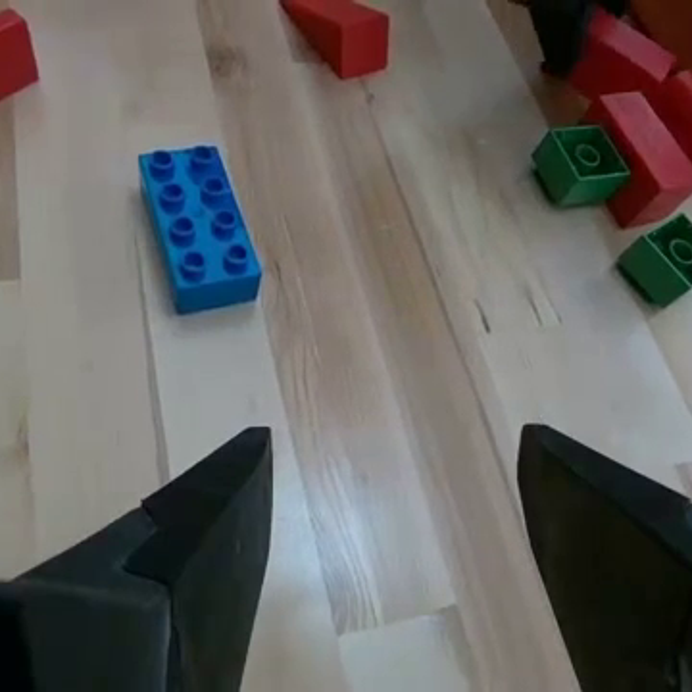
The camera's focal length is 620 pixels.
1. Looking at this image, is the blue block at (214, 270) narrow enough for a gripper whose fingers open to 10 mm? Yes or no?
no
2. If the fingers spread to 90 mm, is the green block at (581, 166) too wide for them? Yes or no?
no
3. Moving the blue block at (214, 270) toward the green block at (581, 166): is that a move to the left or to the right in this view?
right
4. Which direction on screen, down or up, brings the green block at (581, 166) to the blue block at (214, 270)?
down
